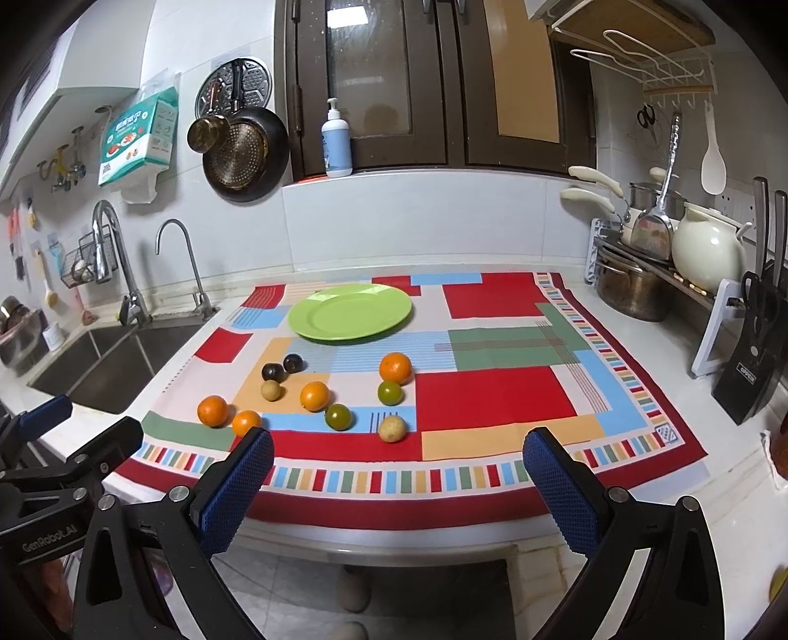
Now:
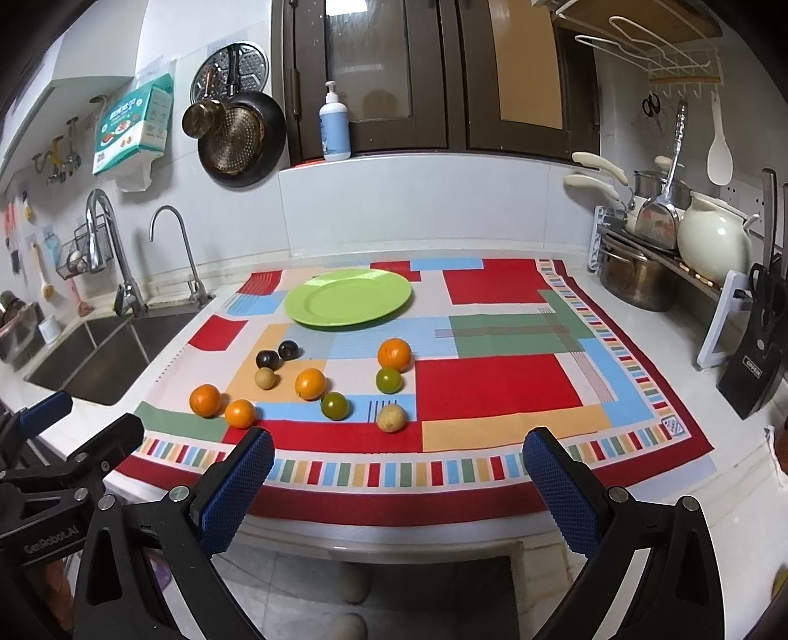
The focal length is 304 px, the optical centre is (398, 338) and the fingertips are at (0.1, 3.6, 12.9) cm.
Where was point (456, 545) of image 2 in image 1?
[455, 548]
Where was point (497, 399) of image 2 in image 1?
[494, 409]
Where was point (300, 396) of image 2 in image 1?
[305, 407]
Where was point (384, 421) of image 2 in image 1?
[386, 432]
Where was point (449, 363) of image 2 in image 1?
[448, 376]
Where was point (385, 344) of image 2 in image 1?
[386, 358]
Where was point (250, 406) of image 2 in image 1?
[256, 416]
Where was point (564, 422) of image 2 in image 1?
[559, 432]
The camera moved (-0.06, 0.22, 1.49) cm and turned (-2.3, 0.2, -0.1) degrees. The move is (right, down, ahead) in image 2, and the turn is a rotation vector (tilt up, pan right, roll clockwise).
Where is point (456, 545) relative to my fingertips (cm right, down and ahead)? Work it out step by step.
In image 1: (455, 548)
Lens distortion: too large to triangulate
Estimated depth ≈ 18.2 cm
Right of the camera ≈ 4.3 cm
Down from the camera ≈ 15.1 cm
Offset = (right, down, depth) - fingertips = (4.3, 15.1, 18.2) - (0.1, 3.6, 12.9) = (4.2, 11.5, 5.3) cm
Between the fingers? no
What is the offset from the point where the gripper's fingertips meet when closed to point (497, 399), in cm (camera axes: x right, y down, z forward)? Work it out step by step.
In image 1: (494, 409)
Lens distortion: small
Corrected for the turn = (494, 409) rotated by (2.3, -0.2, 0.1) degrees = (492, 396)
Parallax in x = 492 - 497 = -5 px, too small to triangulate
Estimated depth ≈ 31.1 cm
Right of the camera ≈ 10.6 cm
Down from the camera ≈ 6.5 cm
Offset = (right, down, depth) - fingertips = (10.6, 6.5, 31.1) - (0.1, 3.6, 12.9) = (10.5, 2.9, 18.2) cm
Between the fingers? no
